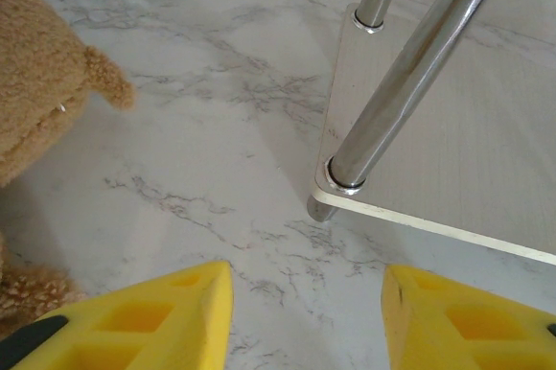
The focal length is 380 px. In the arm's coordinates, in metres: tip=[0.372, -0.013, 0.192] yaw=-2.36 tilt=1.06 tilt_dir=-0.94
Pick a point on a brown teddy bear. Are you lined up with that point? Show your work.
Brown teddy bear: at (50, 72)
Going straight down, the gripper lands at: (241, 343)
Offset right in the picture ≈ -0.136 m
Offset up in the picture ≈ 0.137 m
Picture right, in the arm's axes = (cos(yaw), sin(yaw)) = (cos(-2.36), sin(-2.36)) = (-0.710, -0.704)
Picture up, in the arm's axes = (-sin(yaw), cos(yaw)) = (0.704, -0.710)
Move = offset right × picture right + offset up × picture up = -0.136 × (-0.710, -0.704) + 0.137 × (0.704, -0.710) = (0.193, -0.002) m
Goal = tip + move = (0.372, -0.013) + (0.193, -0.002) = (0.565, -0.015) m
Distance to move = √(0.193² + (-0.002)²) = 0.193 m
Lined up (within 0.02 m)? 0.193 ≥ 0.02, so no
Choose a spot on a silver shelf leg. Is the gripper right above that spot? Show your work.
Silver shelf leg: at (418, 64)
Going straight down, the gripper lands at: (241, 343)
Offset right in the picture ≈ 0.048 m
Offset up in the picture ≈ 0.094 m
Picture right, in the arm's axes = (cos(yaw), sin(yaw)) = (cos(-2.36), sin(-2.36)) = (-0.710, -0.704)
Picture up, in the arm's axes = (-sin(yaw), cos(yaw)) = (0.704, -0.710)
Move = offset right × picture right + offset up × picture up = 0.048 × (-0.710, -0.704) + 0.094 × (0.704, -0.710) = (0.032, -0.101) m
Goal = tip + move = (0.372, -0.013) + (0.032, -0.101) = (0.404, -0.114) m
Distance to move = √(0.032² + (-0.101)²) = 0.106 m
Lined up (within 0.02 m)? 0.106 ≥ 0.02, so no
